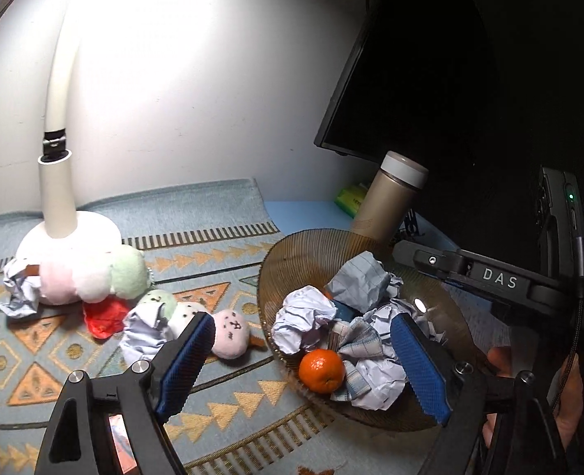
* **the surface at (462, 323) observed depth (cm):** 25.6
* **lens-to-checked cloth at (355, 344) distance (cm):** 20.2
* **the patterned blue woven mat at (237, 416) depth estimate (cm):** 17.0
